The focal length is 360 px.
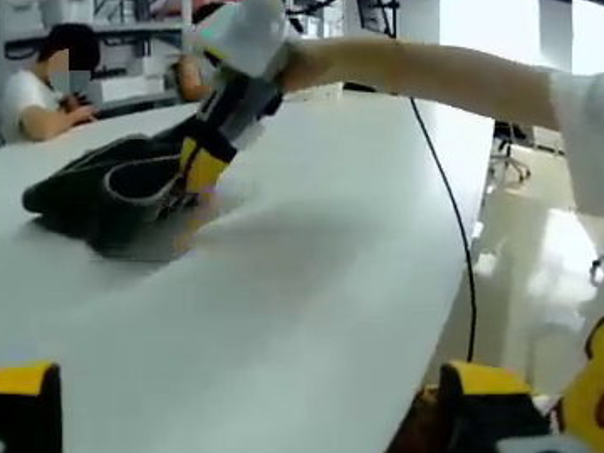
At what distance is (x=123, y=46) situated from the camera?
280.8 centimetres

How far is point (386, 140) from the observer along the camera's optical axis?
84.8 cm

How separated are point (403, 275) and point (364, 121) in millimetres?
843

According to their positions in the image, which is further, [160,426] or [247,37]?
[247,37]

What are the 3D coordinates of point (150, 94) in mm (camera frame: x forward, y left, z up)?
(2559, 1229, 1075)

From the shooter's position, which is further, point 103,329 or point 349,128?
point 349,128

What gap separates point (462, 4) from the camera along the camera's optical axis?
5.185 m

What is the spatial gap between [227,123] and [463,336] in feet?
4.776

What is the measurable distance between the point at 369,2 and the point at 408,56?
7.345 feet

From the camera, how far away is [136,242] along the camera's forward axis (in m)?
0.336

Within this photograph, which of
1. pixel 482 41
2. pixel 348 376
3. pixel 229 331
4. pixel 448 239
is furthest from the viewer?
pixel 482 41

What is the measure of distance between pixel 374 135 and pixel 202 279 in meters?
0.712

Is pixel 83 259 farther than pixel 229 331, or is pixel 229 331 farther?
pixel 83 259

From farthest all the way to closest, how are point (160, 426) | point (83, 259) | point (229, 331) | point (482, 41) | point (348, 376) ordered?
point (482, 41), point (83, 259), point (229, 331), point (348, 376), point (160, 426)

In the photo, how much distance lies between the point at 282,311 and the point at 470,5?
7.156m

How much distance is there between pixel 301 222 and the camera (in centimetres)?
41.5

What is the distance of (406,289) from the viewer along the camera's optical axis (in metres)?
0.302

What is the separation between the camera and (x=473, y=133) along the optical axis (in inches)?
41.69

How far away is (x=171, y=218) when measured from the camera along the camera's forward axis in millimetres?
392

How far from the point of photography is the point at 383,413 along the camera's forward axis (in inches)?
7.40

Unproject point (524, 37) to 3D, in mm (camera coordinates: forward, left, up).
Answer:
(4888, -4230, 3353)

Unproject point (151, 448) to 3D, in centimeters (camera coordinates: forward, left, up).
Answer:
(15.3, 7.8, -12.3)

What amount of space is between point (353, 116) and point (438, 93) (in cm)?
83.9
